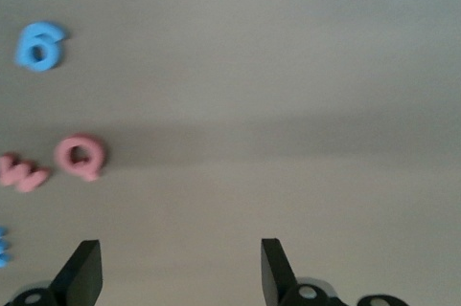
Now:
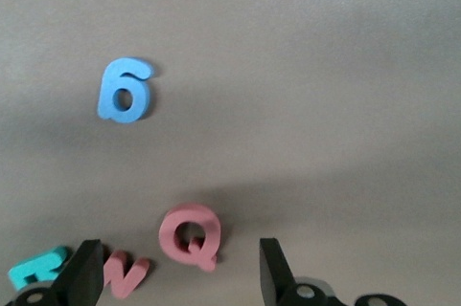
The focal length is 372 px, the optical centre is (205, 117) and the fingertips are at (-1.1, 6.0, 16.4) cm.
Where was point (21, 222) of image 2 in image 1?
out of view
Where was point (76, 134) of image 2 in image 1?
out of view
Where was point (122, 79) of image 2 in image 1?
[36, 39]
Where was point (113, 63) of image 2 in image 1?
[30, 26]
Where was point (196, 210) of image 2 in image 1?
[88, 138]
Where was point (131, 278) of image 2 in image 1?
[35, 179]
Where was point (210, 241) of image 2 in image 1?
[95, 160]
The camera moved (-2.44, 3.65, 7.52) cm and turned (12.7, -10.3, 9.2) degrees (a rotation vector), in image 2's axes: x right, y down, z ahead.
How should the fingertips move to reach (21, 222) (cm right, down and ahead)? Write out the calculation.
Match in image 1: out of view, so can't triangulate
Depth by eye ≈ 21.0 cm
Right of the camera = (x - centre x) · depth / focal length = (21 - 205) · 21.0 / 372 = -10.4 cm
Down from the camera = (y - centre y) · depth / focal length = (222 - 117) · 21.0 / 372 = 5.9 cm
Offset = (right, down, depth) - fingertips = (-10.4, 5.9, 21.0) - (-1.1, 6.0, 16.4) = (-9.3, -0.1, 4.6) cm
Between the fingers? no
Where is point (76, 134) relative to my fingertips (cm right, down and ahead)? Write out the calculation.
Match in image 1: out of view, so can't triangulate
Depth by eye ≈ 19.7 cm
Right of the camera = (x - centre x) · depth / focal length = (76 - 205) · 19.7 / 372 = -6.8 cm
Down from the camera = (y - centre y) · depth / focal length = (134 - 117) · 19.7 / 372 = 0.9 cm
Offset = (right, down, depth) - fingertips = (-6.8, 0.9, 19.7) - (-1.1, 6.0, 16.4) = (-5.7, -5.1, 3.3) cm
Between the fingers? no
